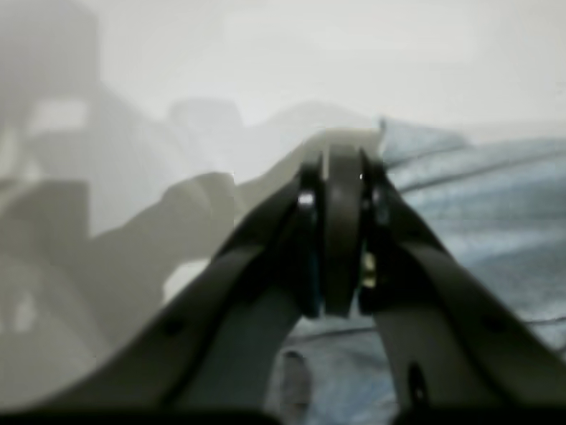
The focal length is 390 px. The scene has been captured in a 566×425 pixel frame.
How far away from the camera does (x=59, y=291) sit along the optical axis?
19.8 centimetres

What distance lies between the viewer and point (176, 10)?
0.630ft

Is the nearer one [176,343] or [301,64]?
[176,343]

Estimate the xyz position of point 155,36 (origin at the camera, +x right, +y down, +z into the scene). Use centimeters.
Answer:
(-5.9, -8.3, 19.2)

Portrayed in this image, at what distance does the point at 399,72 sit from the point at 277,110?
77mm

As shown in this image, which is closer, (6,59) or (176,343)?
(176,343)

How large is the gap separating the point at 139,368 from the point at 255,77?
171 mm

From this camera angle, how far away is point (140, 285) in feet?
0.663

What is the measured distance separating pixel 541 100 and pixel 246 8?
0.201 m

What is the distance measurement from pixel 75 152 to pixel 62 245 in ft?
0.144

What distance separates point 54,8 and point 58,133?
0.180 ft

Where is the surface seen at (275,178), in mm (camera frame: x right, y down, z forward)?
(-3, -18, 210)

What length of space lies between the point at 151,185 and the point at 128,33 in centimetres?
7.1

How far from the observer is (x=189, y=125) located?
0.651 ft

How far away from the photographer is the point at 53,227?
0.194m

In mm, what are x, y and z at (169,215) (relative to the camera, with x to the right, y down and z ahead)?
(-55, 1, 201)

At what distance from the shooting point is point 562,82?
0.246m

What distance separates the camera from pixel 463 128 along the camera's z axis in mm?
231

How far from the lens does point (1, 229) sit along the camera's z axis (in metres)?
0.191

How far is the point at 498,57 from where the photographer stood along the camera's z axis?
232 mm

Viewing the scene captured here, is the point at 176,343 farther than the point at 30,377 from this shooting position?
No
